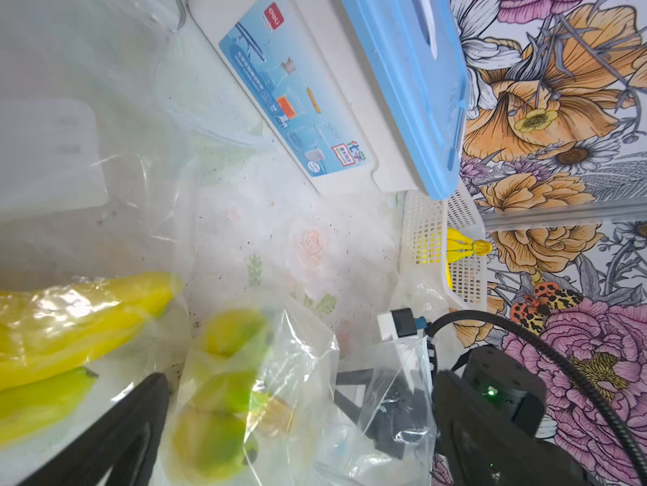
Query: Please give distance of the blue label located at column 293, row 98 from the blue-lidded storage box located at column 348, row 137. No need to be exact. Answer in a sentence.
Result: From the blue label located at column 293, row 98 to the blue-lidded storage box located at column 348, row 137 it is 0.07 metres.
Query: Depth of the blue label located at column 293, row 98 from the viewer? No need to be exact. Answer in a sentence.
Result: The depth of the blue label located at column 293, row 98 is 0.29 metres.
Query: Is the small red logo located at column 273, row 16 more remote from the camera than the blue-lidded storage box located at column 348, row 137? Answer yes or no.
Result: no
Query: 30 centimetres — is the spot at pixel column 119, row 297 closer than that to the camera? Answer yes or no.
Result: yes
